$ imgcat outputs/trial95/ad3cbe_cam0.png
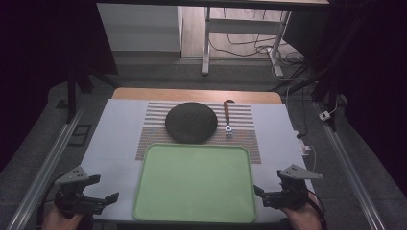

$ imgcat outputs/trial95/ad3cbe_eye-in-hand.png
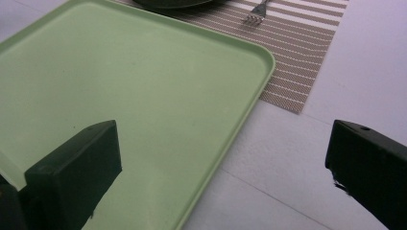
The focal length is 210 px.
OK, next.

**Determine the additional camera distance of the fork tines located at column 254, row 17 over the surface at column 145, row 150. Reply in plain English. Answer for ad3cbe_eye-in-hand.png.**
Estimated 4.0 inches.

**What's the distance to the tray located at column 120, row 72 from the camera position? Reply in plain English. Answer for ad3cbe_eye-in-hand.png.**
The tray located at column 120, row 72 sits about 10.6 inches away.

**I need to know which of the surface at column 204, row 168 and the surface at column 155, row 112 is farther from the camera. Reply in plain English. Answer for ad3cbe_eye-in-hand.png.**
the surface at column 155, row 112

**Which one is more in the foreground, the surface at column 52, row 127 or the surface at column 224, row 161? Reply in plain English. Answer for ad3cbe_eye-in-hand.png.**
The surface at column 224, row 161 is closer.

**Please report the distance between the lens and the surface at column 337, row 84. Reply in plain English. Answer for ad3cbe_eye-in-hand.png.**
The camera is 9.1 inches from the surface at column 337, row 84.

